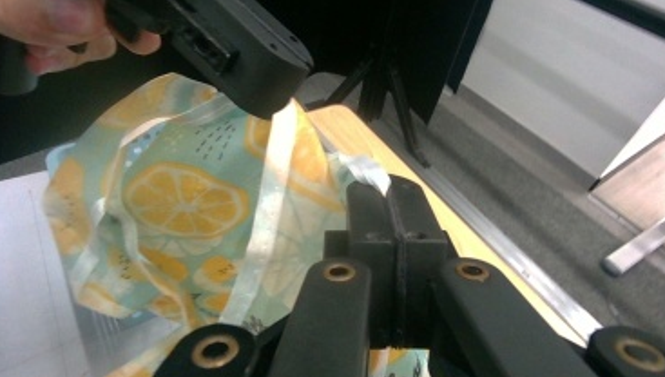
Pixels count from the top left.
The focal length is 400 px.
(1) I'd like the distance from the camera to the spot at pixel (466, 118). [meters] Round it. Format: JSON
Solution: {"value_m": 1.8}
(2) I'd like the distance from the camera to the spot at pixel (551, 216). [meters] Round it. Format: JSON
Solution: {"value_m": 1.4}
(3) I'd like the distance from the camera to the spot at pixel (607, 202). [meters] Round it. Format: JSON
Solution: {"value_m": 1.5}
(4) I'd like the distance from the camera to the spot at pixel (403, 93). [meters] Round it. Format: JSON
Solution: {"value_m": 1.6}
